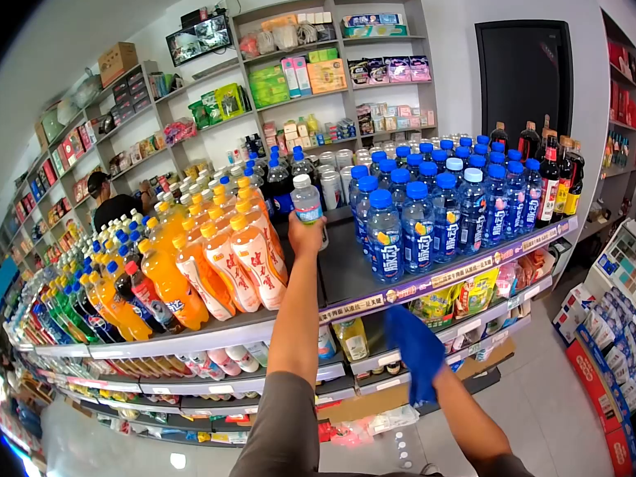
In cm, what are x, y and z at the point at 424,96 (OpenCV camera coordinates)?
(90.2, -125.3, 180.7)

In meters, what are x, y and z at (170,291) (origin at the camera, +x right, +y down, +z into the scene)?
(-0.324, 0.111, 0.474)

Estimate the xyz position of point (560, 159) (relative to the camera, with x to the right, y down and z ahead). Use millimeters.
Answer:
(645, -225, 415)

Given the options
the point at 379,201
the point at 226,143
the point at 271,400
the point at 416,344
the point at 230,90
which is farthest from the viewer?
the point at 226,143

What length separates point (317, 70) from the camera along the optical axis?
1.501 metres

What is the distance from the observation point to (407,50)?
163.1 cm

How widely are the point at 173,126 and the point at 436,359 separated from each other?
6.573 feet

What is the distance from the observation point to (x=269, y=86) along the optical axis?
1534 mm

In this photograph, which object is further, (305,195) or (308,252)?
(305,195)

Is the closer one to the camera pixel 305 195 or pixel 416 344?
pixel 416 344

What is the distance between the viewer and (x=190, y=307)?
513 millimetres

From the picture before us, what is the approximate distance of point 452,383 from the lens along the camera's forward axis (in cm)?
32.9

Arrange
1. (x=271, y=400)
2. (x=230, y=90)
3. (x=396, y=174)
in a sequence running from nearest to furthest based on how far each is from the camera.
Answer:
(x=271, y=400)
(x=396, y=174)
(x=230, y=90)

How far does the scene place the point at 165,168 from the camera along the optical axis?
198.6 centimetres

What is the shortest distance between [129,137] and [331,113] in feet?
6.003

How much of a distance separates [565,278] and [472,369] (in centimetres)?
149.3

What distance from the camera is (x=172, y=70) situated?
1.419 m

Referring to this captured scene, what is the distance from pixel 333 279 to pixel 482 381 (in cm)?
135.9

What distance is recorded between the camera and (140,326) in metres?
0.525

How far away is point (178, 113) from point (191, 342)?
187.3 centimetres

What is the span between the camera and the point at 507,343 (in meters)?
1.007

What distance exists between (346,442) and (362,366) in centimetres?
81.8

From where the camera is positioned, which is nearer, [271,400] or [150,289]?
[271,400]
